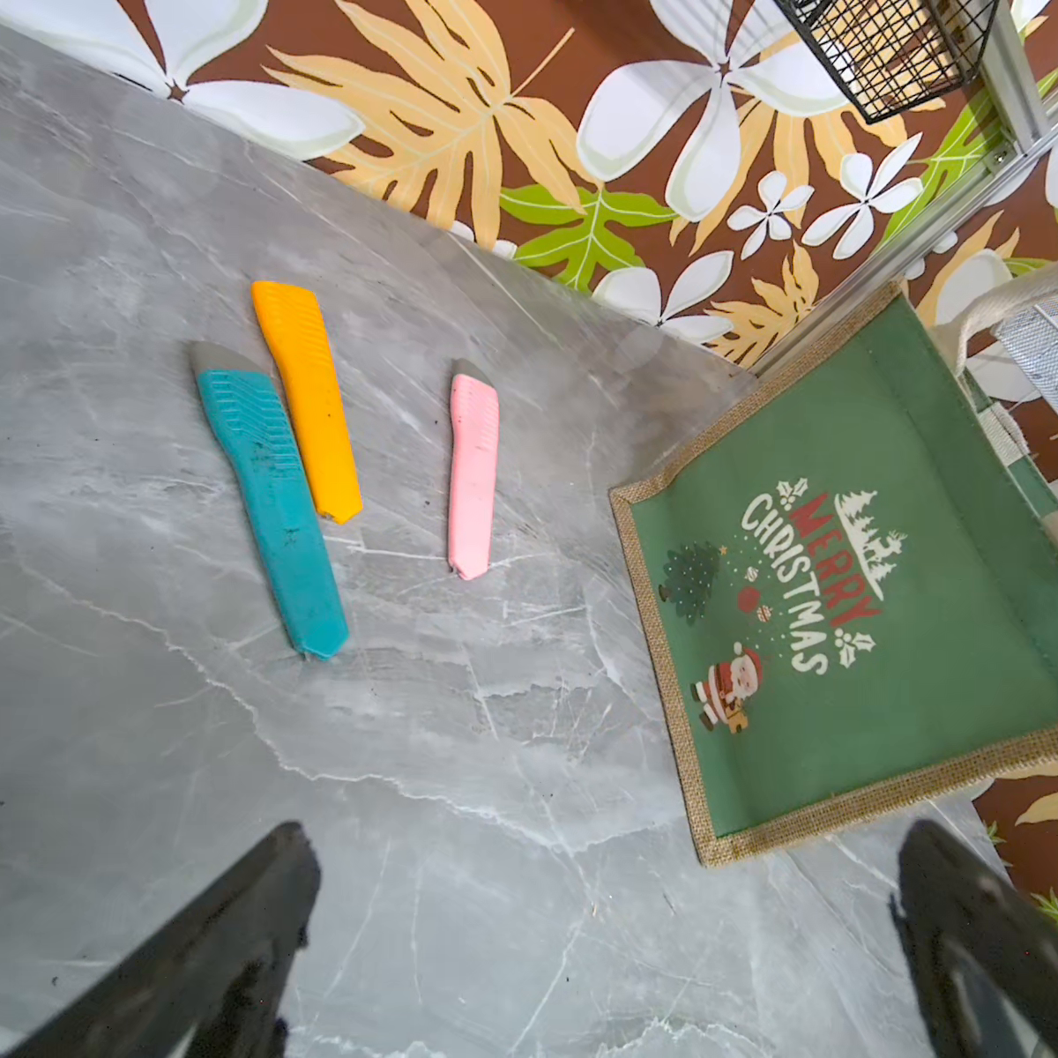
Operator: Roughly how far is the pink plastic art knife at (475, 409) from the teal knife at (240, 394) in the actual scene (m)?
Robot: 0.142 metres
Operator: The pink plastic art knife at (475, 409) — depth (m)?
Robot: 0.394 metres
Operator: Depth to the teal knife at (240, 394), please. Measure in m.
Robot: 0.286 metres
